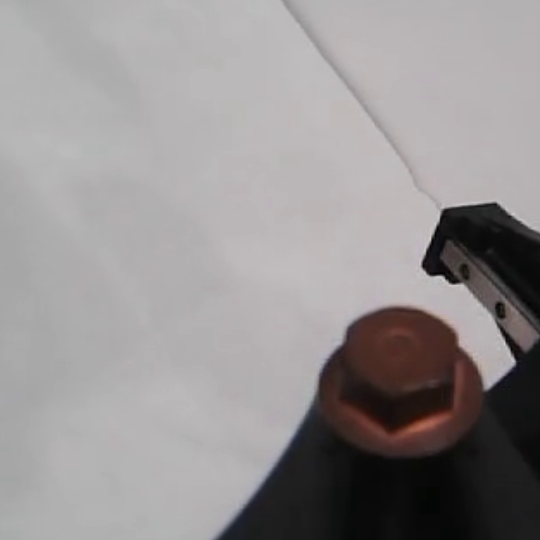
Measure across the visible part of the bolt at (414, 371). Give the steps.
Real span: about 1.7 cm
Edges: (364, 449), (446, 323)
Span in the image = sqrt((446 - 364)^2 + (449 - 323)^2) = 150 px
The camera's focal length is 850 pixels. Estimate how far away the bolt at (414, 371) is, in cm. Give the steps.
Distance = focal length * real span / span in the image = 850 * 1.7 / 150 = 9.6 cm
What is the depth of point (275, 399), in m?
0.51
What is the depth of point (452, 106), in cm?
75.0
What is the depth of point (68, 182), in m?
0.48
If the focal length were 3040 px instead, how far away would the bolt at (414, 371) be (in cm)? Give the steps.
Distance = focal length * real span / span in the image = 3040 * 1.7 / 150 = 34.5 cm
